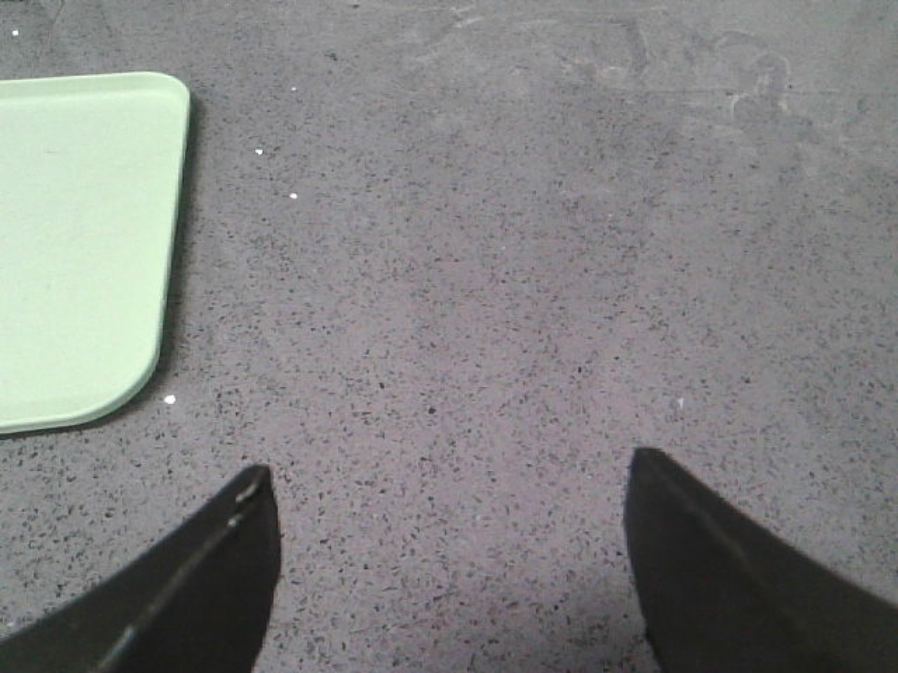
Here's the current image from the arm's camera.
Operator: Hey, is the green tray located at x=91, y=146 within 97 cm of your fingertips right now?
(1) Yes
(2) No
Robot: (1) Yes
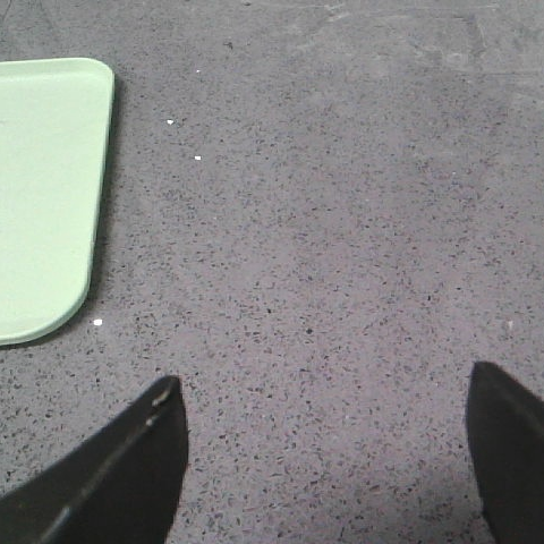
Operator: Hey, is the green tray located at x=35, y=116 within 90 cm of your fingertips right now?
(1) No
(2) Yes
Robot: (2) Yes
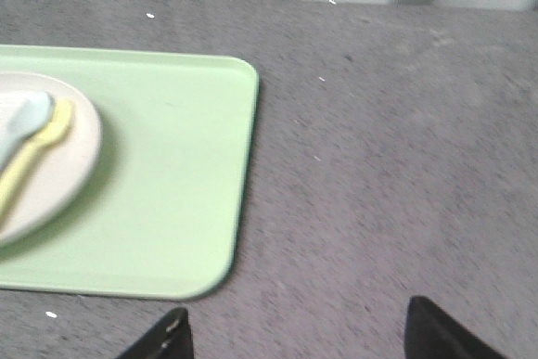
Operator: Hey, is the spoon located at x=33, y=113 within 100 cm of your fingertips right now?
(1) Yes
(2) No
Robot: (1) Yes
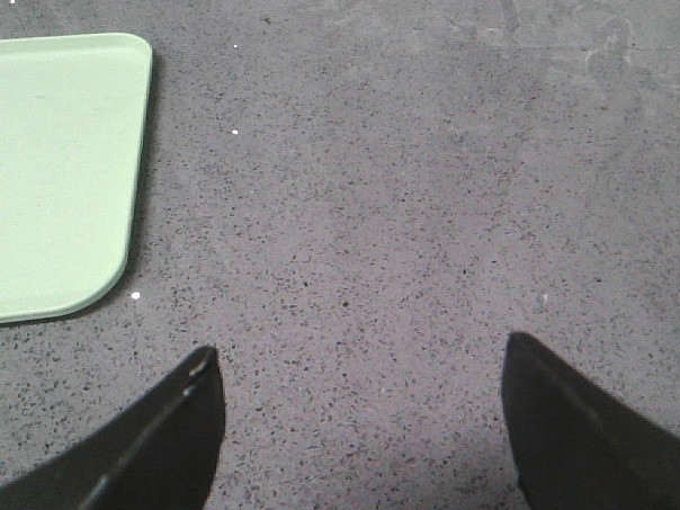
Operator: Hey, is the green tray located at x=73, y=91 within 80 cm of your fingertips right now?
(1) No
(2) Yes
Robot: (2) Yes
